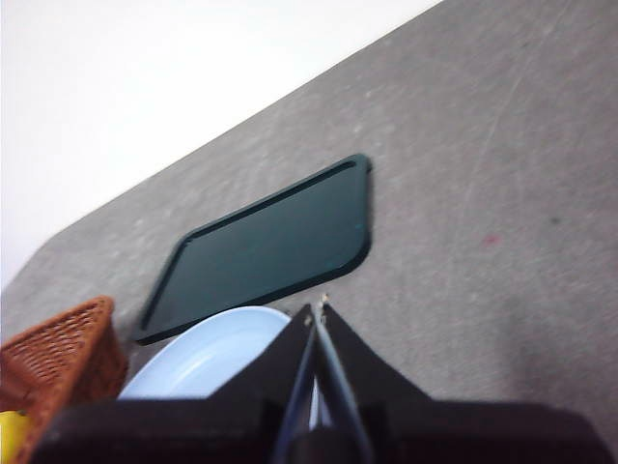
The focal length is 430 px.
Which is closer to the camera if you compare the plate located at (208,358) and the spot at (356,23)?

The plate located at (208,358)

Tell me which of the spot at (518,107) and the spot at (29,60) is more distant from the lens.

The spot at (29,60)

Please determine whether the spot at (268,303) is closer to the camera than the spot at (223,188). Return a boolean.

True

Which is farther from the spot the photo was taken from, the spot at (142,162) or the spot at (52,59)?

The spot at (142,162)

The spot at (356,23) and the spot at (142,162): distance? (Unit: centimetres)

48.7 cm

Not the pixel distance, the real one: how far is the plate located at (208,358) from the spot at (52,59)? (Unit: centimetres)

67.1 cm

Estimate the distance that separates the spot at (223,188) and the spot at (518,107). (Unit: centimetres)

39.1 cm

